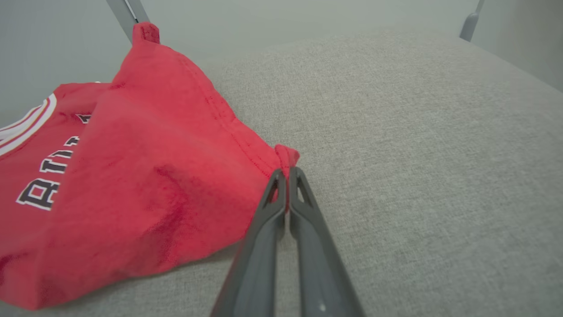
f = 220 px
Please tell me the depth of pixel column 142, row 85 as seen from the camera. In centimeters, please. The camera is 18.6 centimeters from pixel column 142, row 85.
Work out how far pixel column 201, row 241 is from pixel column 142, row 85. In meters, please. Estimated: 0.146 meters.
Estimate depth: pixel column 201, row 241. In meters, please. 0.125 meters, roughly.
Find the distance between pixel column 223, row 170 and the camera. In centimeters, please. That's 13.0 centimeters.
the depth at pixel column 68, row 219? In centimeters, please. 12.0 centimeters.
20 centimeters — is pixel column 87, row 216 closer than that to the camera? Yes
